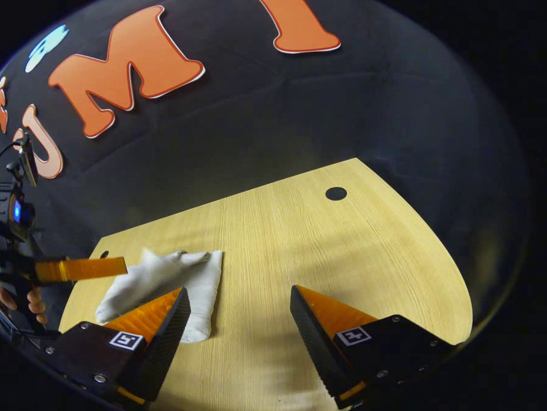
the camera and pixel column 370, row 103 more than 90 cm apart? Write 1 for yes and 0 for no.
0
How far apart are pixel column 370, row 103 and pixel column 340, row 151 in real space, point to point? (Unit: centimeters) No need to be exact. Reply in plain English.
distance from pixel column 370, row 103 to pixel column 340, row 151 is roughly 19 cm
How far is pixel column 349, row 221 from where the picture was taken? (Unit: centimeters) No need to be exact. Reply in plain English.
Pixel column 349, row 221 is at a depth of 40 cm.
How far away from the viewer does pixel column 87, row 186 sit? (Unit: centimeters) No need to be exact. Reply in plain English.
In this image, the depth of pixel column 87, row 186 is roughly 43 cm.
